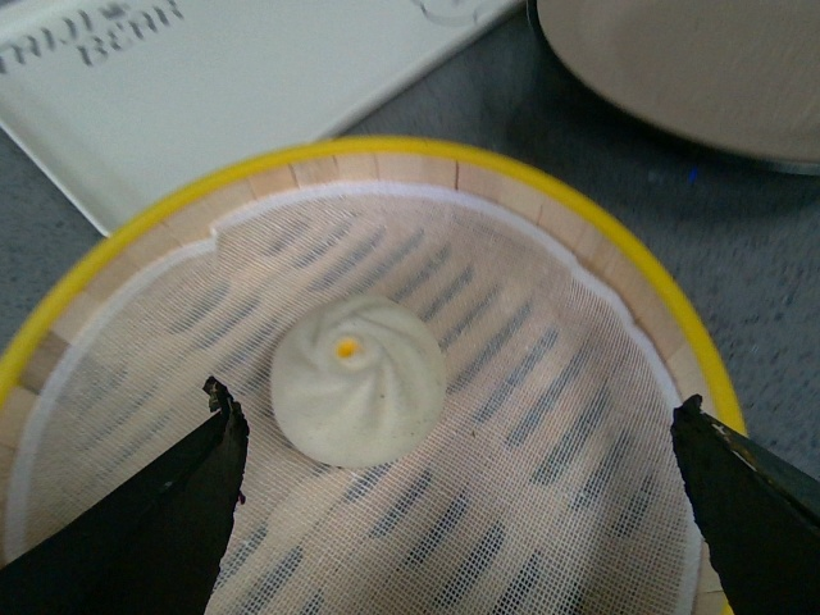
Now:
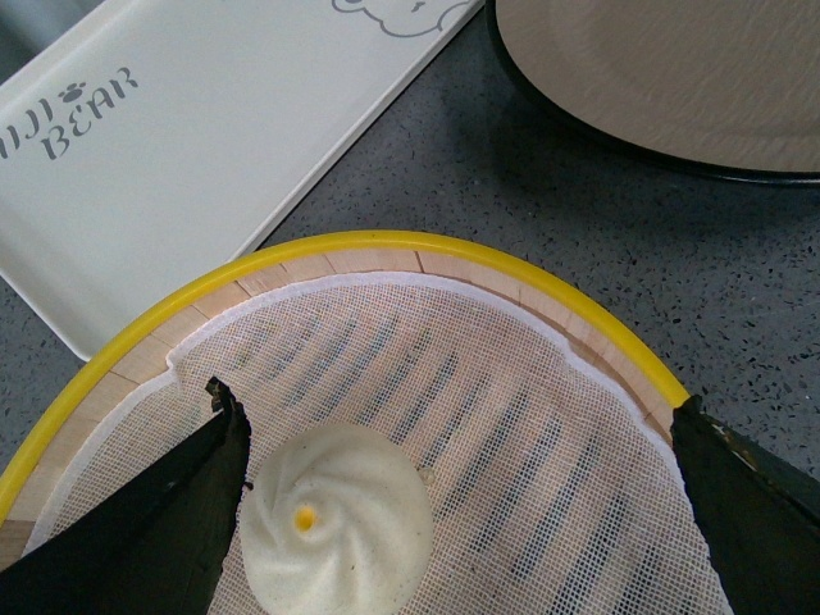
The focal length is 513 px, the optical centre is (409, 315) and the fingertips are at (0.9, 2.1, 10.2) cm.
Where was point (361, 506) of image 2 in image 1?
[395, 348]
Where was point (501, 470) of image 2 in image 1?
[505, 360]
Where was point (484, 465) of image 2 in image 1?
[490, 355]
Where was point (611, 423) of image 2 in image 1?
[603, 329]
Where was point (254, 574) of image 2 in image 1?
[287, 399]
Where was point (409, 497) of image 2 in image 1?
[433, 352]
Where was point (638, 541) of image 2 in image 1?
[616, 423]
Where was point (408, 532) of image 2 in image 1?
[430, 379]
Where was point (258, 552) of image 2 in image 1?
[296, 376]
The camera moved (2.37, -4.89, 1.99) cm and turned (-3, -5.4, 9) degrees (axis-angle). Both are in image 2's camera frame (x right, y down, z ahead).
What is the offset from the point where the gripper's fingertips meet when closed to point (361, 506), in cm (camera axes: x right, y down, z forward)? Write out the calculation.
Match in image 1: (395, 348)
Lens distortion: small
With the camera's turn undone = (395, 348) rotated by (3, 5.4, -9) degrees = (446, 319)
Shift in y = 319 - 506 = -187 px
Pixels from centre = 319 - 315 = 4 px
Depth = (focal length · move down - pixels from centre · move ahead) / shift = (513 · (-4.89) - 4 · 1.99) / (-187) = (-2508.57 - 7.96) / (-187) = -2516.53 / (-187) = 13.5 cm
Right of the camera = (x - centre x) · depth / focal length = (361 - 409) · 13.5 / 513 = -1.3 cm
Down from the camera = (y - centre y) · depth / focal length = (506 - 315) · 13.5 / 513 = 5.0 cm
Offset = (right, down, depth) - fingertips = (-1.3, 5.0, 13.5) - (0.9, 2.1, 10.2) = (-2.2, 2.9, 3.3) cm
Would the fingertips close on that exact spot? no
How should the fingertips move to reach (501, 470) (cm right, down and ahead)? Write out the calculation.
Match in image 1: (505, 360)
Lens distortion: small
With the camera's turn undone = (505, 360) rotated by (3, 5.4, -9) degrees = (560, 314)
Shift in y = 314 - 470 = -156 px
Pixels from centre = 314 - 315 = -1 px
Depth = (focal length · move down - pixels from centre · move ahead) / shift = (513 · (-4.89) - (-1) · 1.99) / (-156) = (-2508.57 - (-1.99)) / (-156) = -2506.58 / (-156) = 16.1 cm
Right of the camera = (x - centre x) · depth / focal length = (501 - 409) · 16.1 / 513 = 2.9 cm
Down from the camera = (y - centre y) · depth / focal length = (470 - 315) · 16.1 / 513 = 4.9 cm
Offset = (right, down, depth) - fingertips = (2.9, 4.9, 16.1) - (0.9, 2.1, 10.2) = (2.0, 2.8, 5.9) cm
Would the fingertips close on that exact spot? no
